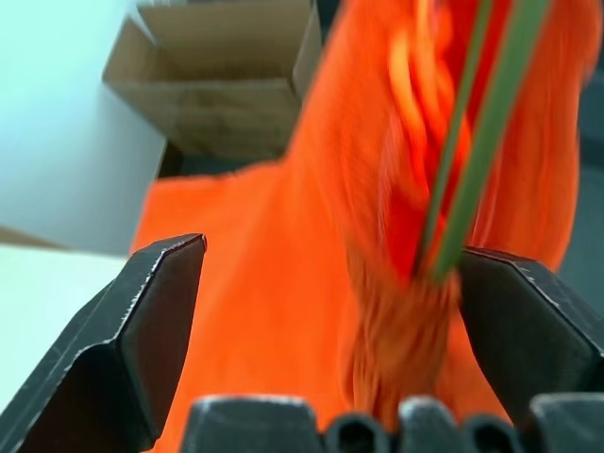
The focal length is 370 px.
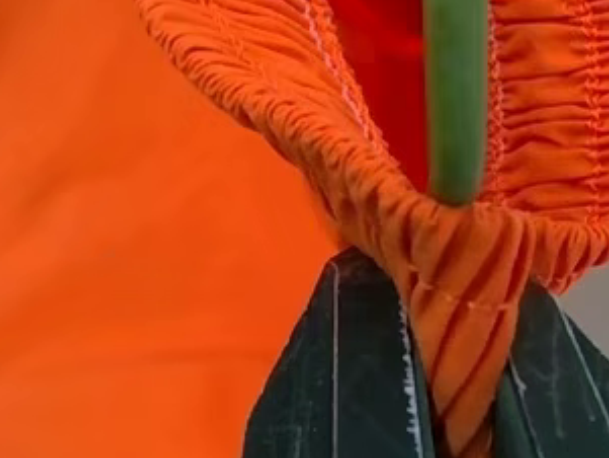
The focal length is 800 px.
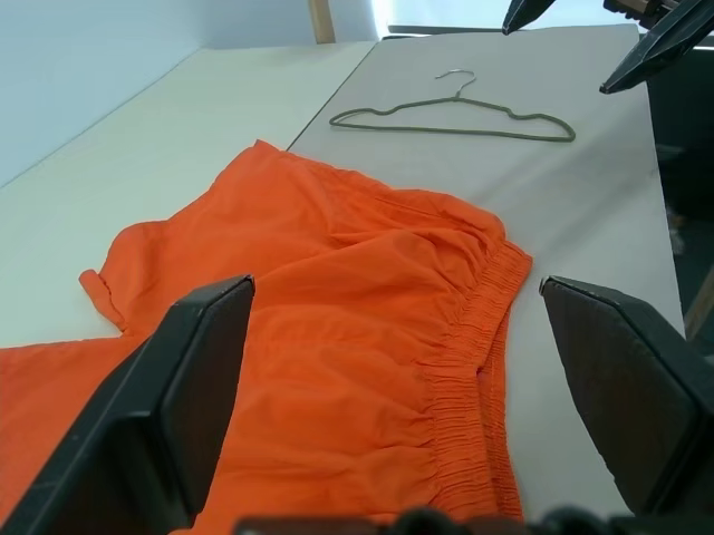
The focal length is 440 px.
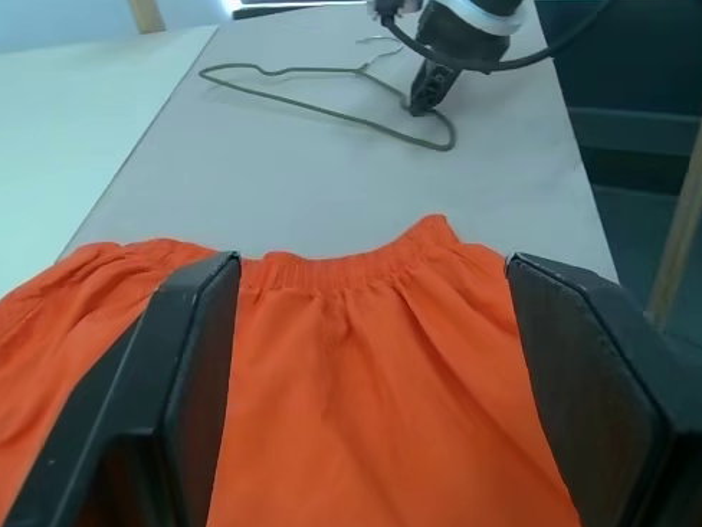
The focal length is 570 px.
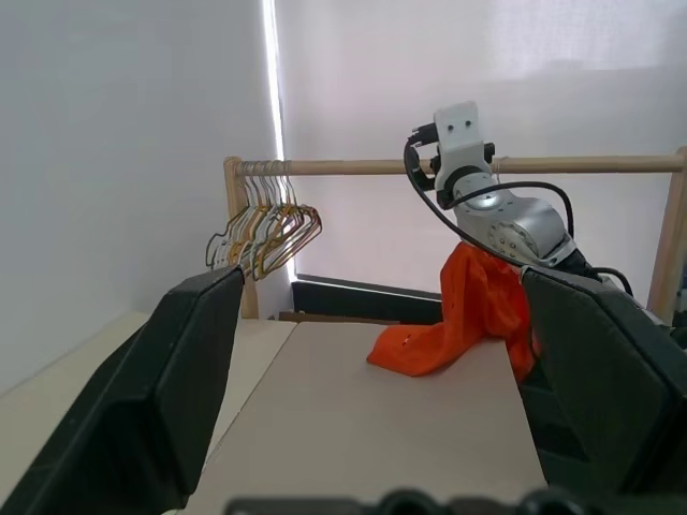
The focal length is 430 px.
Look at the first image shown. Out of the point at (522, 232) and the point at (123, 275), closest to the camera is the point at (123, 275).
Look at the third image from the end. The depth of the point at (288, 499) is 22.5 centimeters.
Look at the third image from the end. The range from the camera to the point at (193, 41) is 82.2 centimeters.
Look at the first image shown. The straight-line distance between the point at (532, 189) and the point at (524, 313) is 4.4 centimeters.
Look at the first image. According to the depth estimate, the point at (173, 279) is 7.8 centimeters from the camera.
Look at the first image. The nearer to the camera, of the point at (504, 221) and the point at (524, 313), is the point at (524, 313).
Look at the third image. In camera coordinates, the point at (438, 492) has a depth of 21.6 centimeters.
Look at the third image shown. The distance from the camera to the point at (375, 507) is 21.5 centimeters.
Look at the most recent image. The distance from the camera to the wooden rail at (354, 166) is 74.9 centimeters.
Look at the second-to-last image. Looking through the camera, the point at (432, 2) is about 38.9 centimeters away.
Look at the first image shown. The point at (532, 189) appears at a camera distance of 10.0 centimeters.
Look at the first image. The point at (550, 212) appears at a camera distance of 10.0 centimeters.
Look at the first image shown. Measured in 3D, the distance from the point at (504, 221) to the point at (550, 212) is 1.5 centimeters.
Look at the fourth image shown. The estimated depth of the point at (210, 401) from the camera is 7.8 centimeters.
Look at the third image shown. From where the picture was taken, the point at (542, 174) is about 39.6 centimeters away.
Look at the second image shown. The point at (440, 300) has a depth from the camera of 6.8 centimeters.
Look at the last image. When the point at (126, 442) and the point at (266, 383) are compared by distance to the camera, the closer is the point at (126, 442).
